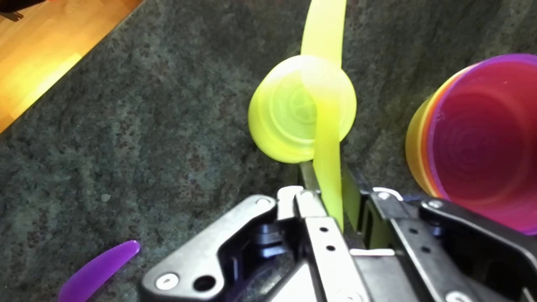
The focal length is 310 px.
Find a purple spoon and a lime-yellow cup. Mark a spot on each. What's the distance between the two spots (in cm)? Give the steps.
Purple spoon: at (96, 269), depth ≈ 25.0 cm
Lime-yellow cup: at (299, 108), depth ≈ 17.5 cm
Difference across the image ≈ 19.9 cm
Depth difference = 25.0 − 17.5 = 7.5 cm
Straight-line distance = √(difference across the image² + depth difference²) = √(19.9² + 7.5²) = 21.3 cm
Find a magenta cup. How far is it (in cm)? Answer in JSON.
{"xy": [491, 143], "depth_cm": 24.8}
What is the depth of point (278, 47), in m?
0.256
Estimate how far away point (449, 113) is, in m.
0.245
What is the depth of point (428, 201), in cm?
12.3
